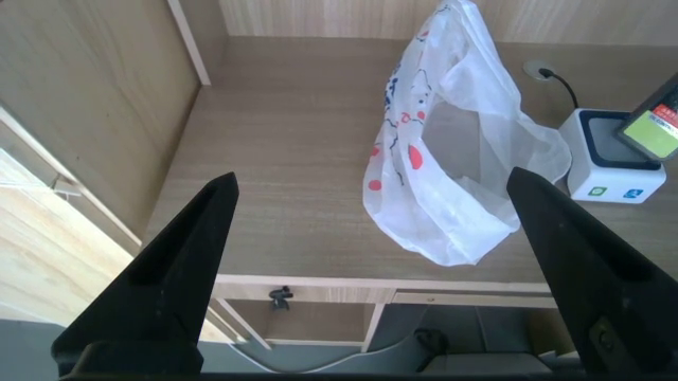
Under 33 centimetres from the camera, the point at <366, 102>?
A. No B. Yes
A
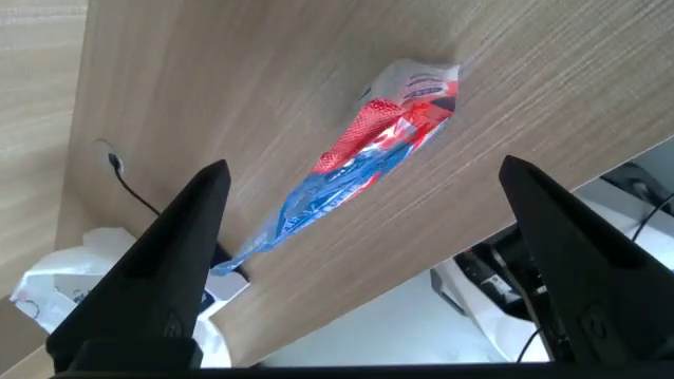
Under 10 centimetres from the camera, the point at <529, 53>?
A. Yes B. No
B
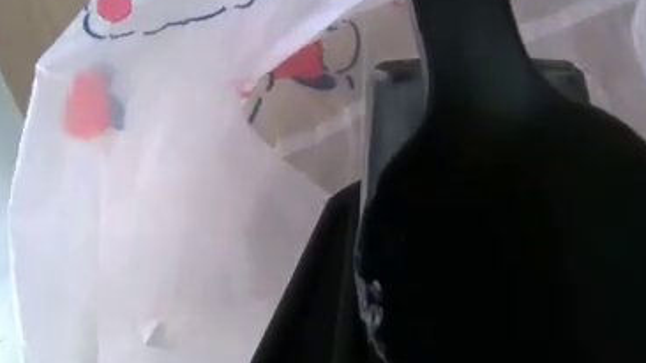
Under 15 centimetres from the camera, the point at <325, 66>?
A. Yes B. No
B
